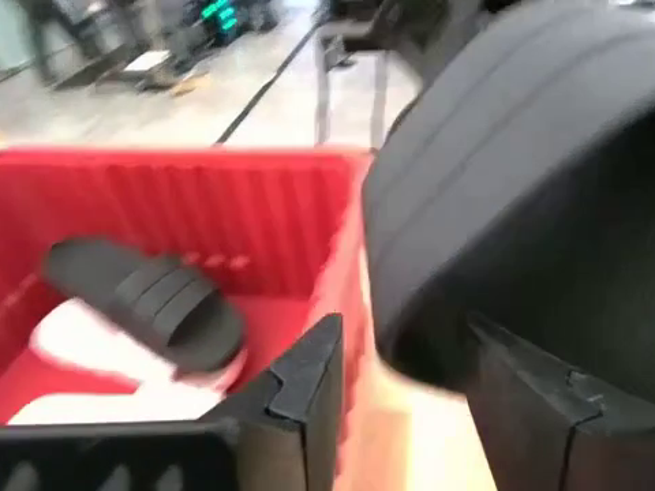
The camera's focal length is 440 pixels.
Query: Right or left: which direction should I push the black slide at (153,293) to close its gap with the photo's centre line?
a. right b. left
Result: a
Query: Which vertical line of a 3x3 composition grid lies farther from the black slide: right or left?
a. right b. left
Result: a
